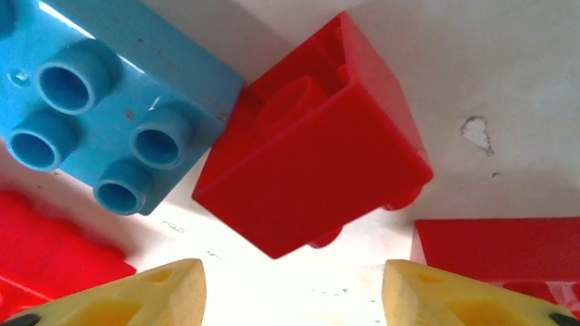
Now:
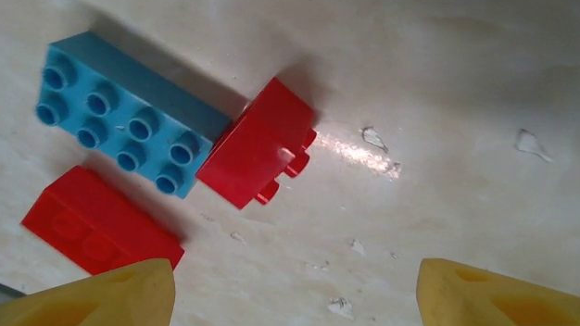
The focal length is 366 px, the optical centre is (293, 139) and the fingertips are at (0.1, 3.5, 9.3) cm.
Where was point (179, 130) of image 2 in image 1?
[156, 95]
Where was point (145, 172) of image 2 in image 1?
[72, 170]
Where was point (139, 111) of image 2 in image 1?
[67, 48]
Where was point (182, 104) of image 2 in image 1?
[160, 41]
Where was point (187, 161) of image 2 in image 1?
[171, 160]
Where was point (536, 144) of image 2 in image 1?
out of view
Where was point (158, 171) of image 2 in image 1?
[104, 171]
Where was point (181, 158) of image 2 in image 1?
[158, 154]
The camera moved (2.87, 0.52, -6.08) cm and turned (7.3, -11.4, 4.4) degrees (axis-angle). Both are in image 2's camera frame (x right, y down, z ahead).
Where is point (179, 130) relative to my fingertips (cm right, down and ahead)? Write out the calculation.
Match in image 1: (156, 95)
Lens distortion: small
With the camera's turn undone = (156, 95) rotated by (-7.3, 11.4, -4.4) degrees = (234, 150)
Disparity in x = 234 - 179 = 55 px
Pixels from centre = 234 - 293 = -59 px
Depth = (focal length * move right - pixels from centre * move ahead) / disparity = (366 * 2.87 - (-59) * (-6.08)) / 55 = (1050.42 - 358.72) / 55 = 691.7 / 55 = 12.6 cm
Right of the camera = (x - centre x) * depth / focal length = (179 - 293) * 12.6 / 366 = -3.9 cm
Down from the camera = (y - centre y) * depth / focal length = (130 - 139) * 12.6 / 366 = -0.3 cm
Offset = (right, down, depth) - fingertips = (-3.9, -0.3, 12.6) - (0.1, 3.5, 9.3) = (-4.0, -3.8, 3.3) cm
If I closed now, would that point be between the fingertips? no
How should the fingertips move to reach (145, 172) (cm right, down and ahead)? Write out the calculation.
Match in image 1: (72, 170)
Lens distortion: small
With the camera's turn undone = (72, 170) rotated by (-7.3, 11.4, -4.4) degrees = (163, 226)
Disparity in y = 226 - 172 = 54 px
Pixels from centre = 226 - 139 = 87 px
Depth = (focal length * move down - pixels from centre * move ahead) / disparity = (366 * 0.52 - 87 * (-6.08)) / 54 = (190.32 - (-528.96)) / 54 = 719.28 / 54 = 13.3 cm
Right of the camera = (x - centre x) * depth / focal length = (145 - 293) * 13.3 / 366 = -5.4 cm
Down from the camera = (y - centre y) * depth / focal length = (172 - 139) * 13.3 / 366 = 1.2 cm
Offset = (right, down, depth) - fingertips = (-5.4, 1.2, 13.3) - (0.1, 3.5, 9.3) = (-5.5, -2.3, 4.0) cm
If I closed now, would that point be between the fingertips? no
